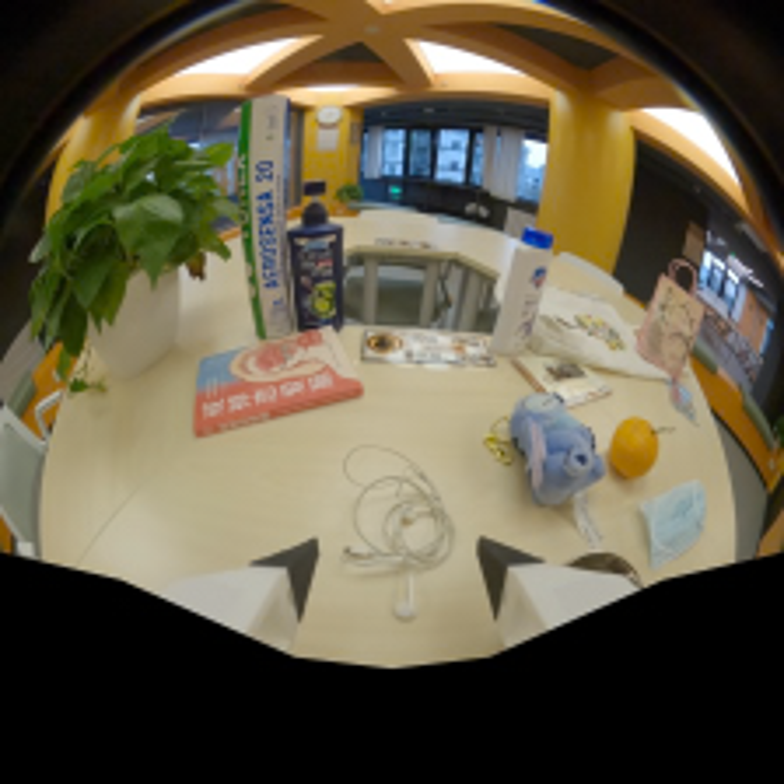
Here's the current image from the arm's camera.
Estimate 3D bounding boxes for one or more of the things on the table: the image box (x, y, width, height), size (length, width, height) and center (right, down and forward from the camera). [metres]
blue plush toy: [511, 392, 95, 112], [0.115, 0.080, 0.078], [0.153, 0.061, 0.270] m

